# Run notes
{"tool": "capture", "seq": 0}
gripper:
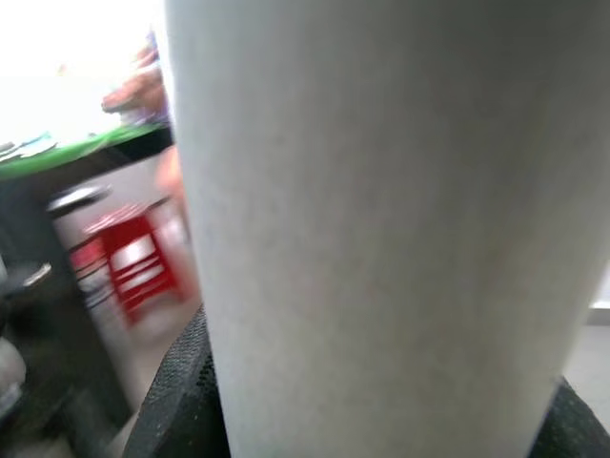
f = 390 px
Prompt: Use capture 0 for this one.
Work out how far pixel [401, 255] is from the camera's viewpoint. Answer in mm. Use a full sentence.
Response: The depth of pixel [401, 255] is 47 mm.

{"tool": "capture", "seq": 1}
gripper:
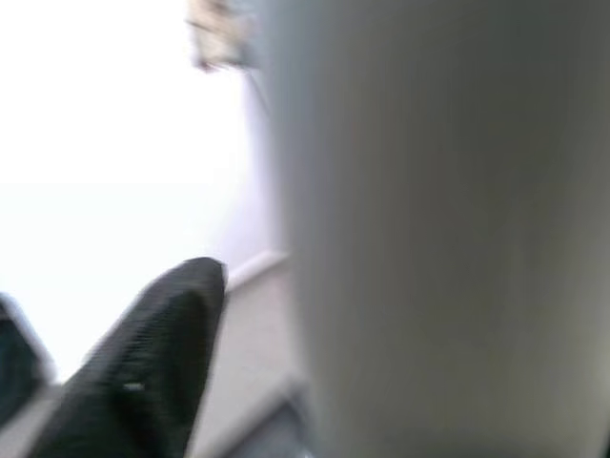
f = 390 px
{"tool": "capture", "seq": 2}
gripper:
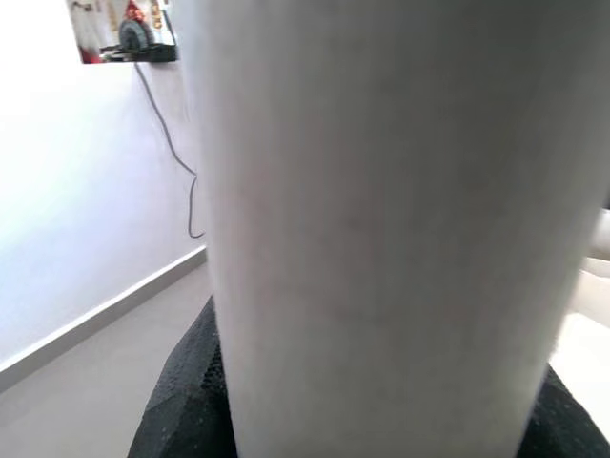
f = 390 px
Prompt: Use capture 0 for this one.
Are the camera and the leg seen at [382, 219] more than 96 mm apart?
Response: nope

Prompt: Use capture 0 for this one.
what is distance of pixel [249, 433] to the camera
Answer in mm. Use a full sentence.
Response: The range from the camera to pixel [249, 433] is 62 mm.

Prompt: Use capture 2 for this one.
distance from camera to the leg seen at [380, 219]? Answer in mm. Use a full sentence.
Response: Looking through the camera, the leg seen at [380, 219] is about 46 mm away.

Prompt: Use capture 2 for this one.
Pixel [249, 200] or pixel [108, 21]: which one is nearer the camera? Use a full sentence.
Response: When pixel [249, 200] and pixel [108, 21] are compared by distance to the camera, the closer is pixel [249, 200].

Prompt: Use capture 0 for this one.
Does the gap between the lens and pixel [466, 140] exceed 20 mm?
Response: yep

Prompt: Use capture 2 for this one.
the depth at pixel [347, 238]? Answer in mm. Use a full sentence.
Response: The distance between the lens and pixel [347, 238] is 48 mm.

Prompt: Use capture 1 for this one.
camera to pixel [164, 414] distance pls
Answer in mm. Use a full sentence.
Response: Pixel [164, 414] lies at roughly 64 mm from the camera.

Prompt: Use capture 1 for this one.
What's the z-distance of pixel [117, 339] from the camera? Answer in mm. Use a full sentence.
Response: The camera's distance to pixel [117, 339] comes out to 66 mm.

